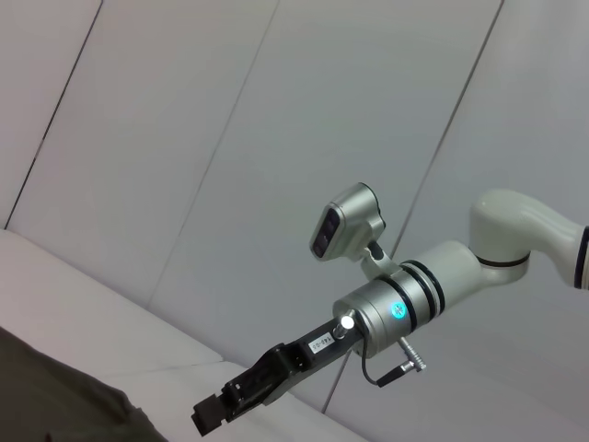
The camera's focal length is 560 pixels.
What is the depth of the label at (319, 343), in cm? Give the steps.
True size ~ 2.2 cm
Endpoints: (311, 349), (331, 336)
Size in pixels = sqrt((331 - 311)**2 + (349 - 336)**2) = 24 px
Depth = focal length * true size / size in pixels = 560 * 2.2 / 24 = 51.3 cm
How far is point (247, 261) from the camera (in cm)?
94.9
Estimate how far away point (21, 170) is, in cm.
112.3
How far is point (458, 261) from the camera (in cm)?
55.6
